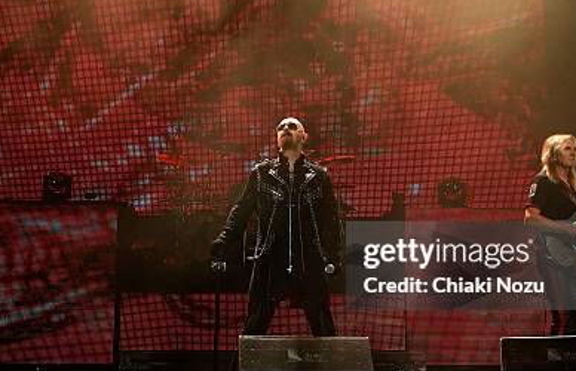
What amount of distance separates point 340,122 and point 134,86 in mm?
1759

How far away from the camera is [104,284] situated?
7332 millimetres

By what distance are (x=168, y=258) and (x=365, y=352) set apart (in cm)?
336

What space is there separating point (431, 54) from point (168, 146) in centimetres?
234

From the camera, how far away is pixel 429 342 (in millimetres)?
7462

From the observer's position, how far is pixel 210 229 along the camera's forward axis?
24.2 feet

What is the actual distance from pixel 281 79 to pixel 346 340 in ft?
11.9

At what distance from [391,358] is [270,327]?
1042mm

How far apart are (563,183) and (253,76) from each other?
314cm

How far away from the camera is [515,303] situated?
7391 mm

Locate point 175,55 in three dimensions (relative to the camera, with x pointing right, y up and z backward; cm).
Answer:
(-95, 110, -763)

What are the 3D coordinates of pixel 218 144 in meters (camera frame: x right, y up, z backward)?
(-0.58, 0.34, -7.58)

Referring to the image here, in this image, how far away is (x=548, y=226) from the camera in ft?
17.0

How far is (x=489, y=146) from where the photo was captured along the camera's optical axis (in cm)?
760

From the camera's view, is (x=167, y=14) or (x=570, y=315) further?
(x=167, y=14)

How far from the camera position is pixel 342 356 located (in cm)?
435

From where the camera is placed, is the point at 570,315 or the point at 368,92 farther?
the point at 368,92

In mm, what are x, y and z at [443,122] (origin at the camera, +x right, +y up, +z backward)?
(1298, 529, -7614)

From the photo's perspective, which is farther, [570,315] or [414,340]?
[414,340]

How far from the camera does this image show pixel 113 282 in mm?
7338

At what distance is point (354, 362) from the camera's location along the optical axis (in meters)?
4.36
